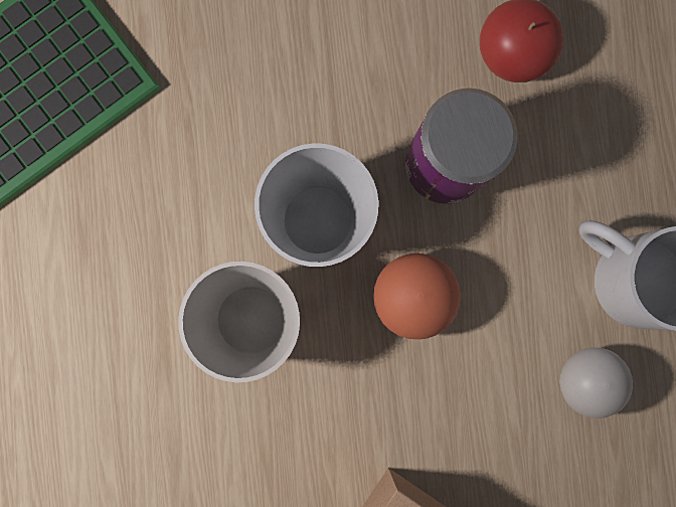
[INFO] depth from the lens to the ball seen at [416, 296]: 627 millimeters.
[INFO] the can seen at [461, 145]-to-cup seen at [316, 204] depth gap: 114 millimeters.
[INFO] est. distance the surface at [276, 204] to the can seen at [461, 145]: 152 millimeters.
